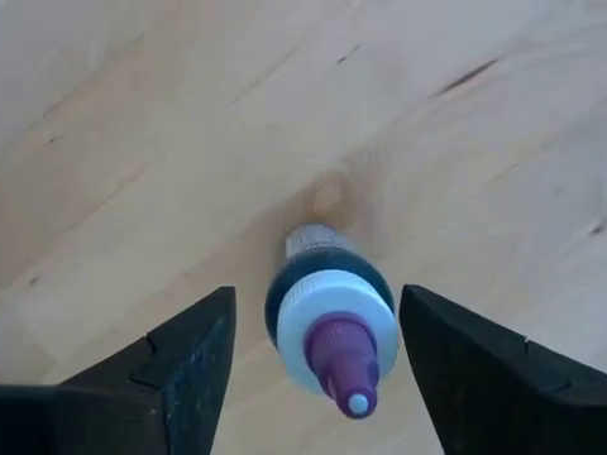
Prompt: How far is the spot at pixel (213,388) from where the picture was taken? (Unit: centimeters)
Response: 8.4 cm

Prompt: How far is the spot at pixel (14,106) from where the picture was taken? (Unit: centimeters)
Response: 16.5 cm

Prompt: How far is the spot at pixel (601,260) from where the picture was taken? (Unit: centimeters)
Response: 19.0 cm

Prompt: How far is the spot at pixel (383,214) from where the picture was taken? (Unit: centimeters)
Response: 18.1 cm

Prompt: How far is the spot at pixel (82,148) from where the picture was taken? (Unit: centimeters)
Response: 16.9 cm

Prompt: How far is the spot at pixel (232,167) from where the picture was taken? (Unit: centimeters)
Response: 17.5 cm

